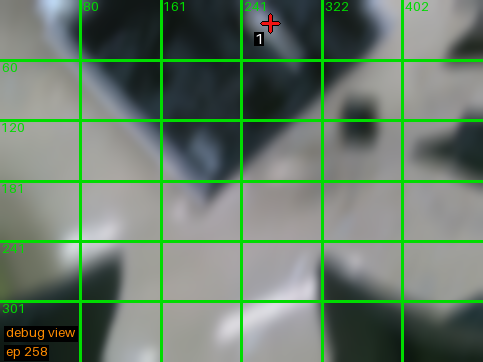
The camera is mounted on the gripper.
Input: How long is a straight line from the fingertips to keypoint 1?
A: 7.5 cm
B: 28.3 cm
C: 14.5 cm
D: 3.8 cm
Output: B
